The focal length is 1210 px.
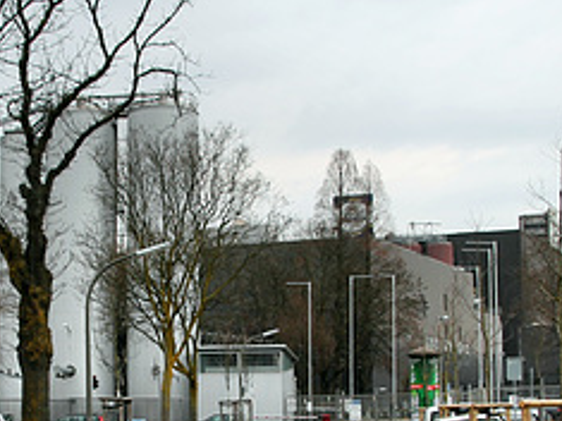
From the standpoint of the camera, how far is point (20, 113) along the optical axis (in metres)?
23.9

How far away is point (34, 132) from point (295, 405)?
5641 centimetres

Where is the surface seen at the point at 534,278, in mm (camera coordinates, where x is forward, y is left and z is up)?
(42743, -8813, -2409)

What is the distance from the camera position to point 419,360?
138ft

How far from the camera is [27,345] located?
22.6 meters

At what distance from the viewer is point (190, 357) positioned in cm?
4456

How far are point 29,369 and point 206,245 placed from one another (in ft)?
64.4

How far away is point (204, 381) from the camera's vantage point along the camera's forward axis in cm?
7733

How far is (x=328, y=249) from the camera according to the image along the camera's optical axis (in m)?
80.4

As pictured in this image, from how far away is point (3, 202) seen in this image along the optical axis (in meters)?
56.7

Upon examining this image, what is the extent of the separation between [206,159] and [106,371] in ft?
101

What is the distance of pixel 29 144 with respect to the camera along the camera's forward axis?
23883 millimetres

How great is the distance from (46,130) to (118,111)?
1.46m

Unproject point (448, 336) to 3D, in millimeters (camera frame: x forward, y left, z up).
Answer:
(67922, -9334, -7039)

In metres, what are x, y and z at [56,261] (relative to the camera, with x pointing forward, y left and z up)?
(62.09, 11.63, -2.64)

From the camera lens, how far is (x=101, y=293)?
58324mm

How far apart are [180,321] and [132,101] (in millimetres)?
19426
